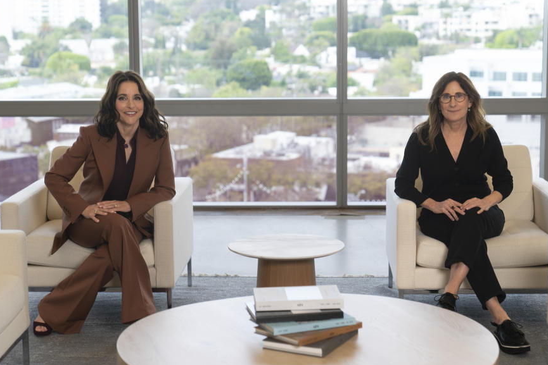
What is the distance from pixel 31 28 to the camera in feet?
21.4

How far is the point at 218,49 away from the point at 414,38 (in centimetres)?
169

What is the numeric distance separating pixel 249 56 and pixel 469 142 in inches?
118

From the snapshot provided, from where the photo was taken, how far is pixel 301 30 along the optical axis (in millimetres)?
6469

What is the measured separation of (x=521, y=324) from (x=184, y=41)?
13.1 feet

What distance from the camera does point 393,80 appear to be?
255 inches

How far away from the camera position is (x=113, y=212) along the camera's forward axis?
3.64 meters

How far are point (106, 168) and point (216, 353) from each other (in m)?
1.79

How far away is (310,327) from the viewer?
229 centimetres

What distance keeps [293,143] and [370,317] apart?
4102 millimetres

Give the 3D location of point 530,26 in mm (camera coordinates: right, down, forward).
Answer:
(2209, -1341, 6423)

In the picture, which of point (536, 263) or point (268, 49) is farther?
point (268, 49)

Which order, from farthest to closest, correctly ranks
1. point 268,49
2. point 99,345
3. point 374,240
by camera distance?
point 268,49, point 374,240, point 99,345

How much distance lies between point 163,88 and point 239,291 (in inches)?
112

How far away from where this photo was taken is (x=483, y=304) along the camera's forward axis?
3.45 metres

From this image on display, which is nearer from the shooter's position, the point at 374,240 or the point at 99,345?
the point at 99,345

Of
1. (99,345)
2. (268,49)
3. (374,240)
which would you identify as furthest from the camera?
(268,49)

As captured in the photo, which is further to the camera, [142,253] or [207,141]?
[207,141]

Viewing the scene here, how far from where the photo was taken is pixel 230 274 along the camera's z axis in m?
4.57

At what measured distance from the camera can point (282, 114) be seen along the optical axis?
21.3 ft

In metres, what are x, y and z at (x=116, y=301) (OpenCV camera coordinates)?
(-0.85, 0.64, 4.03)

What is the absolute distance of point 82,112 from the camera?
654 cm

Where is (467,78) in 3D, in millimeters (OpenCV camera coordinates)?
(1004, -538, 3863)
